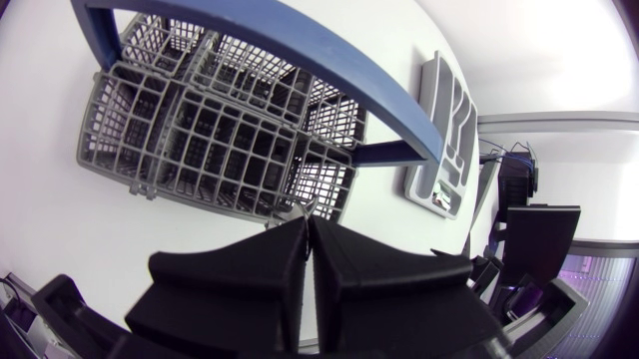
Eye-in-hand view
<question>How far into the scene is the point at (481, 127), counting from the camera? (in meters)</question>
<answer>0.711</answer>
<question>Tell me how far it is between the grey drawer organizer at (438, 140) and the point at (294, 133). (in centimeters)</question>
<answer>10.1</answer>
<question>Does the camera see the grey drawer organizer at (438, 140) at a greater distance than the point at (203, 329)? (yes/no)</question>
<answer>yes</answer>
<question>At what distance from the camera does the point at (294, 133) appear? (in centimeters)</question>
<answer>16.7</answer>
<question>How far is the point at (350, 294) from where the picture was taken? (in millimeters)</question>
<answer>39</answer>
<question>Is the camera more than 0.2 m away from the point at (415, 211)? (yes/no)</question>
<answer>yes</answer>
